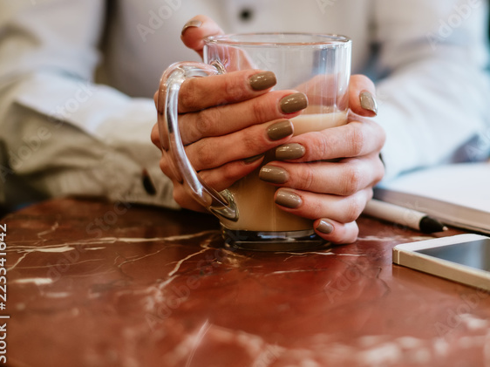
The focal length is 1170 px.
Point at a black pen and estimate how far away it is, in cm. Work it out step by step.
Position in the image: (403, 216)
Edges: (365, 205), (445, 229)
Span in pixels = sqrt((445 - 365)**2 + (229 - 205)**2) = 84 px
Real span ~ 4.5 cm
Distance from the camera = focal length * real span / span in pixels = 1170 * 4.5 / 84 = 62.7 cm
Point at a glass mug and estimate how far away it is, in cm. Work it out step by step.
Position in the image: (321, 113)
Edges: (237, 248), (284, 33)
Span in pixels = sqrt((284 - 237)**2 + (248 - 33)**2) = 220 px
Real span ~ 10.6 cm
Distance from the camera = focal length * real span / span in pixels = 1170 * 10.6 / 220 = 56.4 cm
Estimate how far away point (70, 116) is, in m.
0.723
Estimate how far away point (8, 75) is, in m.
0.776
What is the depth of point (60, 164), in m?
0.723
